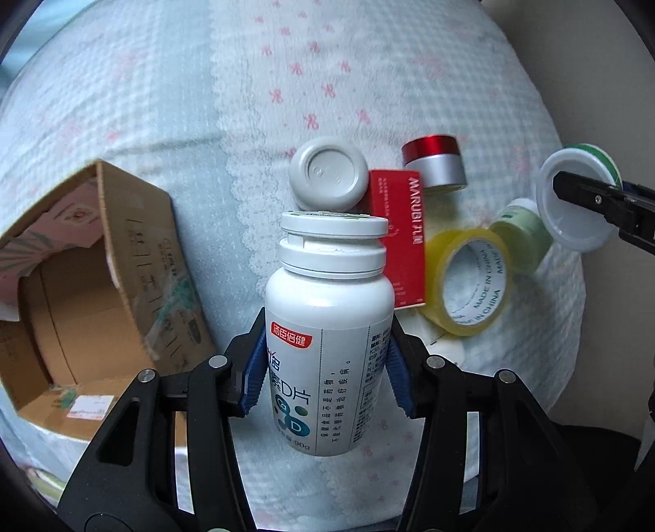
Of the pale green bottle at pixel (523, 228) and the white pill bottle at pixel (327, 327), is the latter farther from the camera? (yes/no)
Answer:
no
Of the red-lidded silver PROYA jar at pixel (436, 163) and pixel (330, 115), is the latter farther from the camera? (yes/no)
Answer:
yes
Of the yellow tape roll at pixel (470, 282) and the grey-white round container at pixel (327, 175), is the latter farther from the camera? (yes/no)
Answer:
no
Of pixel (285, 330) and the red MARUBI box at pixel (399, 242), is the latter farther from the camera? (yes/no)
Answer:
yes
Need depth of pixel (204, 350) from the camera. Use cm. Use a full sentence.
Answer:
From the viewpoint of this photo, pixel (204, 350) is 15.3 cm away.
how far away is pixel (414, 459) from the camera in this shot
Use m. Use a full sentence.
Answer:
Pixel (414, 459) sits 0.211 m from the camera.
